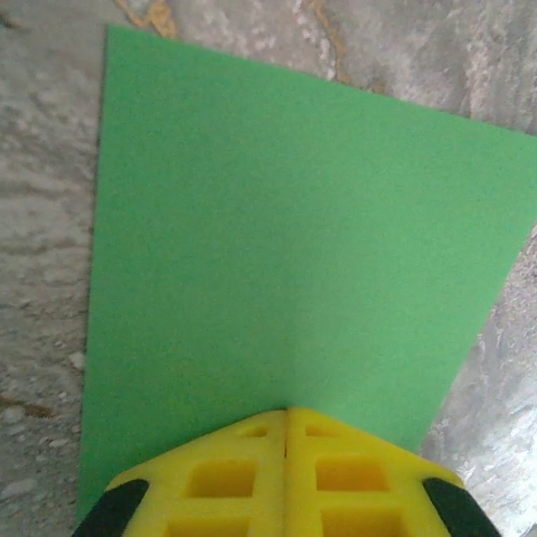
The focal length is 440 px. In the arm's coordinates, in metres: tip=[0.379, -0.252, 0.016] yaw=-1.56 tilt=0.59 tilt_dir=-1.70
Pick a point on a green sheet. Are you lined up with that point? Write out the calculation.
Green sheet: at (309, 239)
Going straight down, the gripper lands at: (279, 431)
Offset right in the picture ≈ 0.004 m
Offset up in the picture ≈ 0.046 m
Picture right, in the arm's axes = (cos(yaw), sin(yaw)) = (cos(-1.56), sin(-1.56)) = (0.011, -1.000)
Picture up, in the arm's axes = (-sin(yaw), cos(yaw)) = (1.000, 0.011)
Move = offset right · picture right + offset up · picture up = 0.004 · (0.011, -1.000) + 0.046 · (1.000, 0.011) = (0.046, -0.003) m
Target = tip + move = (0.379, -0.252) + (0.046, -0.003) = (0.425, -0.255) m
Length of the move = √(0.046² + (-0.003)²) = 0.046 m
Lined up (within 0.02 m)? 0.046 ≥ 0.02, so no
